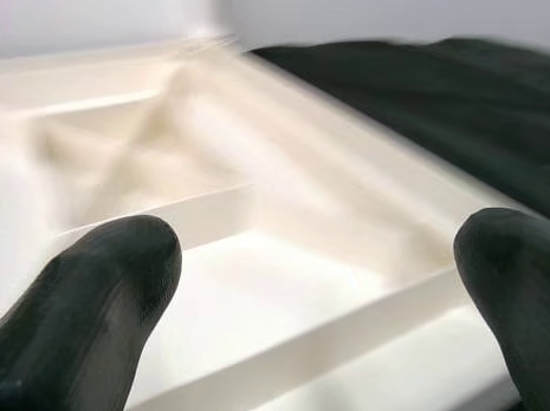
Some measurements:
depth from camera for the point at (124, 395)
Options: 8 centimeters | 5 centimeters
8 centimeters
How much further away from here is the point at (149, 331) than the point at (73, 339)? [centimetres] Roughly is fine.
3 centimeters
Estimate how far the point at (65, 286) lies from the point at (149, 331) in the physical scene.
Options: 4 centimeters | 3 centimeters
3 centimeters
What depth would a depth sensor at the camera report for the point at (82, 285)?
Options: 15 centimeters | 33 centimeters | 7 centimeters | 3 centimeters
7 centimeters
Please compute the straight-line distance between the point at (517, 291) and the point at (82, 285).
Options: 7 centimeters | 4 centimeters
7 centimeters
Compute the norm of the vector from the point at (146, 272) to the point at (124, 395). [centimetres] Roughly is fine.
2 centimeters
